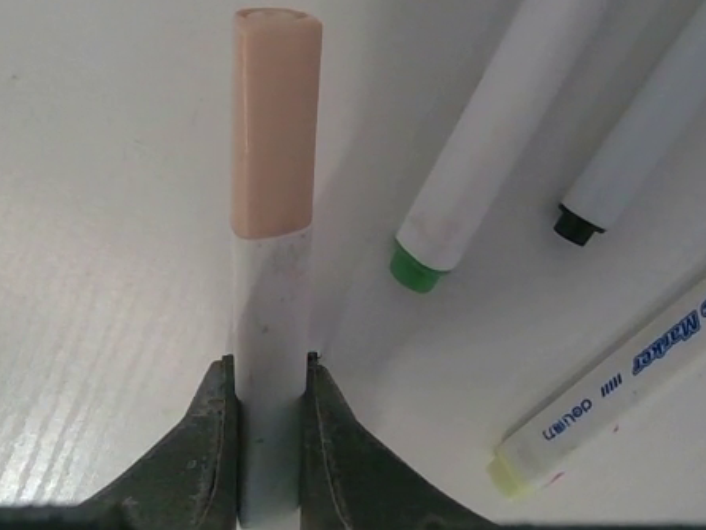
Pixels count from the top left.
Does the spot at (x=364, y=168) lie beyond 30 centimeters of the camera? no
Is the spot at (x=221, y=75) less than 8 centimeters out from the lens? no
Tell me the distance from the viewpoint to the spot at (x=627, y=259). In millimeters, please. 142 millimeters
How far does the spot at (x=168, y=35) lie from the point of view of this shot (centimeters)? 12.6 centimeters
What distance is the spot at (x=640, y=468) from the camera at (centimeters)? 16.1 centimeters
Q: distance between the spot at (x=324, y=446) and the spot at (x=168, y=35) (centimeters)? 8.1 centimeters
